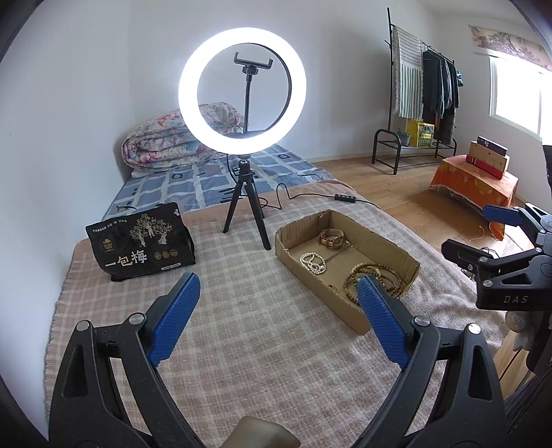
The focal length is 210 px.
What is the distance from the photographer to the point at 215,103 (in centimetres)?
106.3

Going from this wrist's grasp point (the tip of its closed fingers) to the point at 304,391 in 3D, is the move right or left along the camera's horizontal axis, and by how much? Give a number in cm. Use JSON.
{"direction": "right", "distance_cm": 3.8}

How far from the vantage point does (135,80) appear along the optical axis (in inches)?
41.61

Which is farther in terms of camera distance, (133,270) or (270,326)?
(133,270)

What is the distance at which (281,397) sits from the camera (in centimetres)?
21.1

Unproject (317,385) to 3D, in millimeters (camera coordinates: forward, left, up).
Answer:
(224, -57, -236)

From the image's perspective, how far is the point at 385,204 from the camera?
1.302m

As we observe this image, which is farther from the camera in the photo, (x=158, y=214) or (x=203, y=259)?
(x=203, y=259)

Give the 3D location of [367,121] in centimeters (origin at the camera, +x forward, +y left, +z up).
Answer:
(199.5, -98.8, 103.4)

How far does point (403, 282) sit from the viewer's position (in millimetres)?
361

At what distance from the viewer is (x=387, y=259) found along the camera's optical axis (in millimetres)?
390

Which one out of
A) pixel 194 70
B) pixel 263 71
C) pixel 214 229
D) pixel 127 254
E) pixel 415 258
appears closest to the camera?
pixel 194 70

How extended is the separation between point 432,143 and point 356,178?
4.195 ft

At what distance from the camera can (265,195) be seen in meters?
0.713

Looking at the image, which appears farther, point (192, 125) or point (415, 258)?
point (415, 258)

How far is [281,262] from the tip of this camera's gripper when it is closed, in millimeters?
320

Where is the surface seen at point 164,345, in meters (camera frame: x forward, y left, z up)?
(0.065, 0.045, -0.052)

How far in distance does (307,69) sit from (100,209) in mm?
1833

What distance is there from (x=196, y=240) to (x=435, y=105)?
245.9cm

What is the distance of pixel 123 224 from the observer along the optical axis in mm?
355

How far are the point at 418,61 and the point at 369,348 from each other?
247.6 centimetres

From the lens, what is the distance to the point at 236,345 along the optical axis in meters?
0.284

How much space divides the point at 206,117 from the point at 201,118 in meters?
0.824

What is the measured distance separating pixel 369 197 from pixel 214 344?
1.370 meters

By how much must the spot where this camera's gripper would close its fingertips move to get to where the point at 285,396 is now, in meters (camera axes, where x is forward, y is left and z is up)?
(0.082, -0.012, -0.210)

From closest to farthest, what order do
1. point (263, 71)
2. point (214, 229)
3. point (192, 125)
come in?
point (192, 125), point (214, 229), point (263, 71)

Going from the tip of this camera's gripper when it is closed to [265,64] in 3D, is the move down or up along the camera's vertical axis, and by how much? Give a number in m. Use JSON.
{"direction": "up", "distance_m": 0.306}
